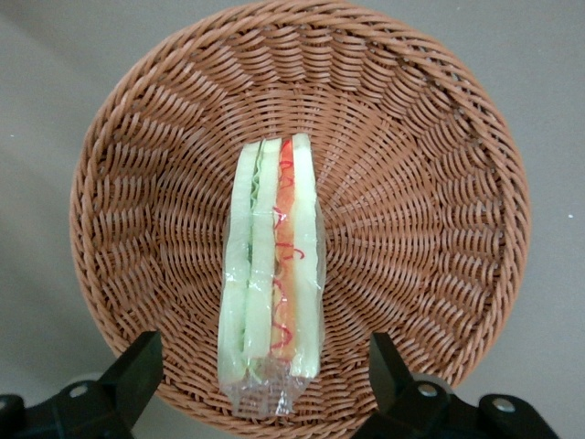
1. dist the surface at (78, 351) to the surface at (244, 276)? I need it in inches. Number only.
9
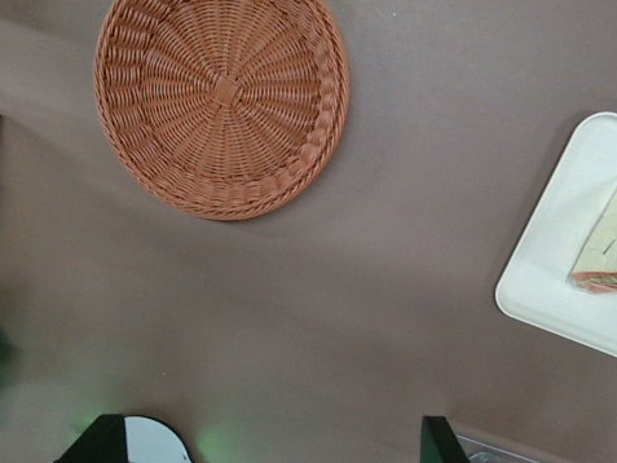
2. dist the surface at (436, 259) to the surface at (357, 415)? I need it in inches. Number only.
10
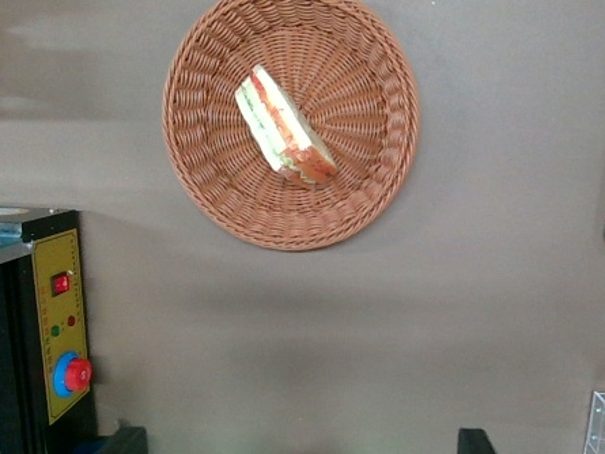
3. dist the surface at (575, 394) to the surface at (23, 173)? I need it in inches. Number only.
31
